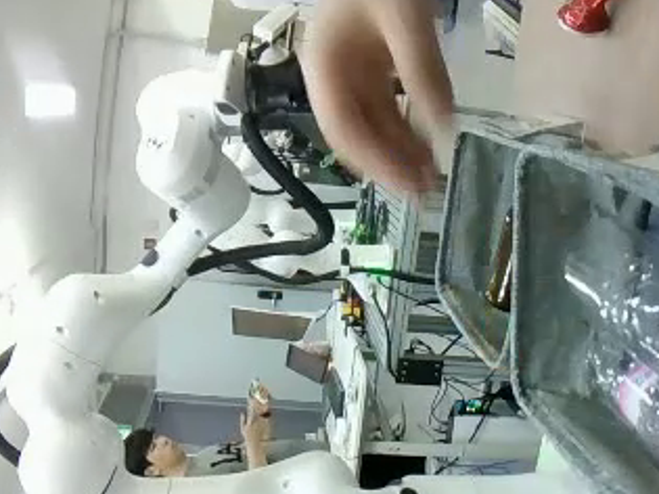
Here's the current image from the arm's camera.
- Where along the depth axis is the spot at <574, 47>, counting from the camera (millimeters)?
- It's 790 mm away.
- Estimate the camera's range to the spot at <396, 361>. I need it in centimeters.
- Its depth is about 239.6 cm.
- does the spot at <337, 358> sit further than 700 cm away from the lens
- no
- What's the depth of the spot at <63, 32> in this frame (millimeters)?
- Looks like 4341 mm.
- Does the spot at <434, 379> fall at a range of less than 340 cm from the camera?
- yes
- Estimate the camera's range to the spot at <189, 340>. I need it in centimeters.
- 544.8 cm, roughly.
